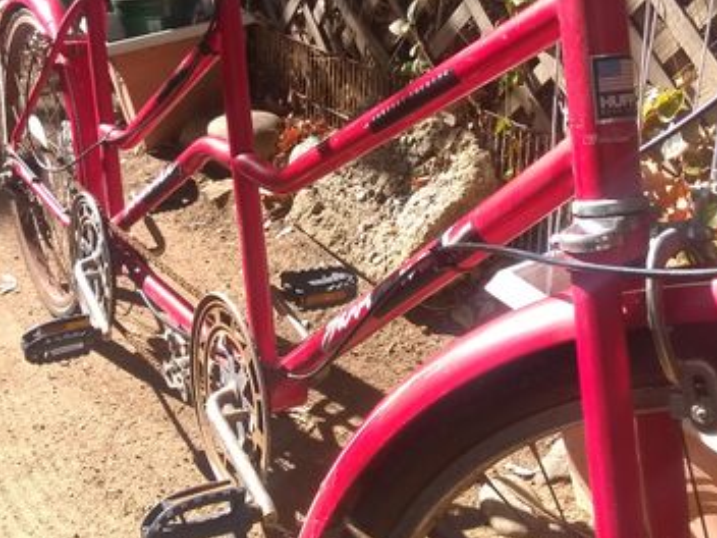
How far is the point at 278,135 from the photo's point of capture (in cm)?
372

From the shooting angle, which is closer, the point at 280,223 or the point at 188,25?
the point at 280,223

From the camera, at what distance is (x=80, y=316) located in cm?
258

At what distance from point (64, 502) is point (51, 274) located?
1.00 meters

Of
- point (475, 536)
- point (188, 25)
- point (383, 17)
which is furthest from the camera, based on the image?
point (188, 25)

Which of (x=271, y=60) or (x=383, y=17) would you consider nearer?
(x=383, y=17)

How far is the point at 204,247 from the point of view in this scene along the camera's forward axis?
3397 millimetres

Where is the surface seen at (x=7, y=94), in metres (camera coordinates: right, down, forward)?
(-1.17, -0.58, 2.93)

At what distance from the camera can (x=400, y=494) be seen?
1157mm

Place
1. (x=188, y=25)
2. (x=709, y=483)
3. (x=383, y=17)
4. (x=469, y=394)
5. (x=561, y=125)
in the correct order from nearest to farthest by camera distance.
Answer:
(x=469, y=394) → (x=709, y=483) → (x=561, y=125) → (x=383, y=17) → (x=188, y=25)

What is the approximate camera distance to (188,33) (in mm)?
3982

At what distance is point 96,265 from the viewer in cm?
238

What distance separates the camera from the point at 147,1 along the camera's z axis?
13.1ft

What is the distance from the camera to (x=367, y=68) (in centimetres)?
347

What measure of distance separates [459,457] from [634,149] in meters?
0.41

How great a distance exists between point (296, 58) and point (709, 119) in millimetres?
2435

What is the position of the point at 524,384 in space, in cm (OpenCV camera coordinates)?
(18, 13, 104)

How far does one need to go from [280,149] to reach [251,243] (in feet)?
6.35

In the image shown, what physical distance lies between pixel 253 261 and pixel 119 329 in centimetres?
119

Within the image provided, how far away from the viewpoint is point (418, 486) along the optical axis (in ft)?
3.76

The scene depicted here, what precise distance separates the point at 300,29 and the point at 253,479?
8.43 feet

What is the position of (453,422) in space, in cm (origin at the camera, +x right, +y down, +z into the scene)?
(11, 18, 108)

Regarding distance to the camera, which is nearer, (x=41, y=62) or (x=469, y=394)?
(x=469, y=394)
